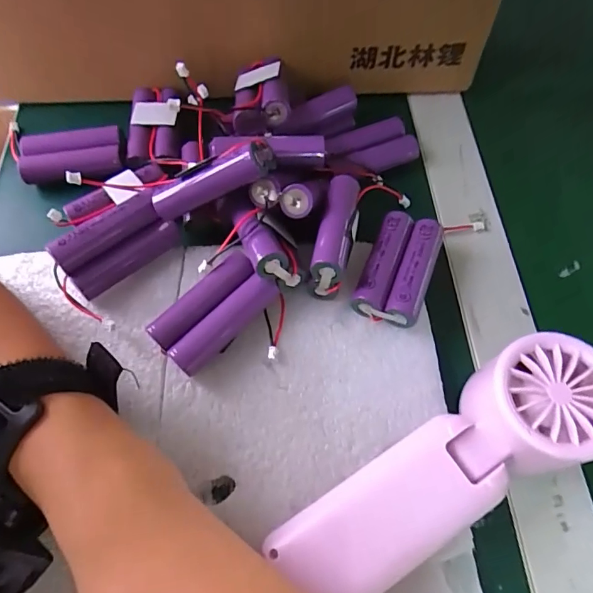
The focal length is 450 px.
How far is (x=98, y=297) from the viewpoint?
0.839 ft

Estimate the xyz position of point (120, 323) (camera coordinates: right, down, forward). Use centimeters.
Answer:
(-9.8, 1.5, 25.2)

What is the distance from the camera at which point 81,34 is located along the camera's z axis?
303 millimetres

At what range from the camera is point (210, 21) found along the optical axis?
0.224 meters

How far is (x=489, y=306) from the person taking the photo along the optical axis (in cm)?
28.5

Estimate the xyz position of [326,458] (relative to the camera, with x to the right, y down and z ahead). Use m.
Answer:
(0.015, 0.080, 0.224)

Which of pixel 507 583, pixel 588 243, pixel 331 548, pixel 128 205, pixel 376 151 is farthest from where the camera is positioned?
pixel 588 243

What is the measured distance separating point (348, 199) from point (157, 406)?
0.151 meters

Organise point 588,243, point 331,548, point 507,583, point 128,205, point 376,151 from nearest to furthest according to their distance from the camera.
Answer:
1. point 331,548
2. point 507,583
3. point 128,205
4. point 376,151
5. point 588,243

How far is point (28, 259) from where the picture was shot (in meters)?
0.275

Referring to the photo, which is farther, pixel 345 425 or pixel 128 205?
pixel 128 205

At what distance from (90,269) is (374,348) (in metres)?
0.163

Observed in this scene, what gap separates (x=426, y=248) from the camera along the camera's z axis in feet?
0.836

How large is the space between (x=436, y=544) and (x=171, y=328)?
0.158m

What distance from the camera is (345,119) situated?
0.317 meters

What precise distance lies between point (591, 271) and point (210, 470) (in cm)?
46.1

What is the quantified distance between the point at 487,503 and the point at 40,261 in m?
0.271

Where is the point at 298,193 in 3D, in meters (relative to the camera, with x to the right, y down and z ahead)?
(0.001, -0.055, 0.241)

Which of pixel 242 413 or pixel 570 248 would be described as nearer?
pixel 242 413

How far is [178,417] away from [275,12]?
21.6 cm

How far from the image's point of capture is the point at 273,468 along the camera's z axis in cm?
22.0

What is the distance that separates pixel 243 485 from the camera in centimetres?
21.7

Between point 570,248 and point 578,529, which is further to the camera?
point 570,248
